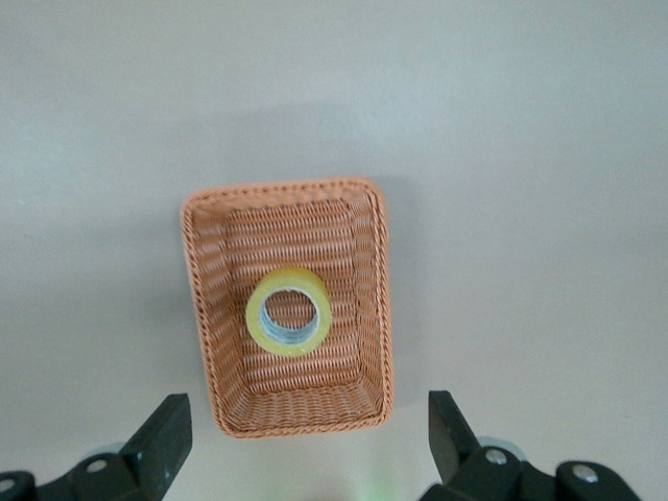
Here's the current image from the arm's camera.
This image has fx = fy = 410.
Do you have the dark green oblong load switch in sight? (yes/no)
no
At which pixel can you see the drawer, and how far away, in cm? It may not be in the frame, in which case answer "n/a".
n/a
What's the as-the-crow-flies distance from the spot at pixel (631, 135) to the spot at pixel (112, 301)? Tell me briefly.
Just about 73.4 cm.
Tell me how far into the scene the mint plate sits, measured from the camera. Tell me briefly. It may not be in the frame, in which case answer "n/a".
n/a
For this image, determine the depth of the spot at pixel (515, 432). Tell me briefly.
62.4 cm or so.
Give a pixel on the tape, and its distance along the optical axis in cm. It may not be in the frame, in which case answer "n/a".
(325, 313), 52.7 cm
